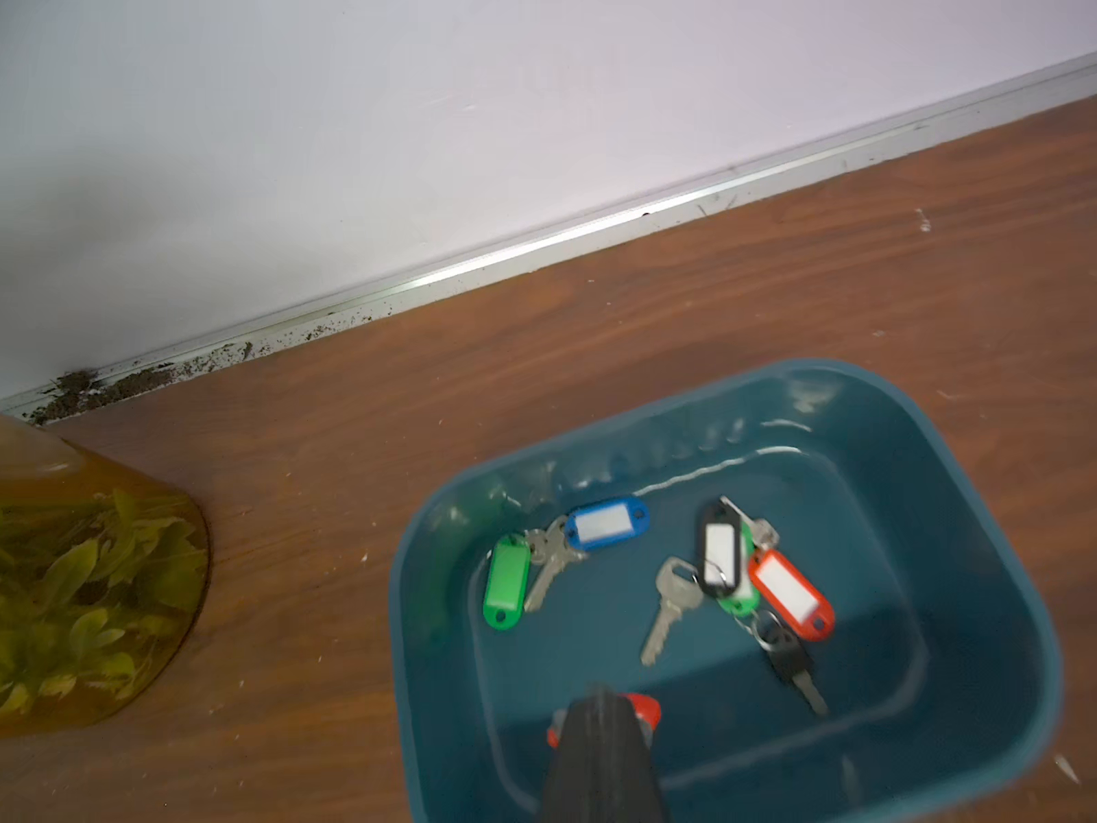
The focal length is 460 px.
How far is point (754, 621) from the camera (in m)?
0.233
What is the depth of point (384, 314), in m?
0.354
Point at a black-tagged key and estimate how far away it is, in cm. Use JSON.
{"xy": [787, 655], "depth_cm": 22.6}
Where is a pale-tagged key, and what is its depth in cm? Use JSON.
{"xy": [682, 595], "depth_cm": 24.3}
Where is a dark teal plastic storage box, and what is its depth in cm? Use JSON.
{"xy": [805, 438], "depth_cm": 25.8}
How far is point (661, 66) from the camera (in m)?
0.279
